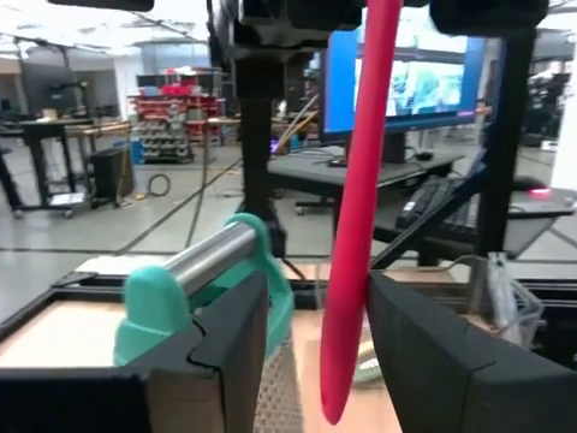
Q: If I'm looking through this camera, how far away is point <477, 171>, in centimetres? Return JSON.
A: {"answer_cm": 57.3}
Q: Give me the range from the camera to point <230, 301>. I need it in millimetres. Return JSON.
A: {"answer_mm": 85}
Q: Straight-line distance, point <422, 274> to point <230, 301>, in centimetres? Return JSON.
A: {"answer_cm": 67.8}
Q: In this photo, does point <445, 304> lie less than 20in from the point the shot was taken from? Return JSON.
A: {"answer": false}
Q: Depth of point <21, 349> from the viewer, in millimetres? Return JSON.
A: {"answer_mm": 543}
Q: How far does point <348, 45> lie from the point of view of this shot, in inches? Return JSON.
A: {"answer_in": 33.8}
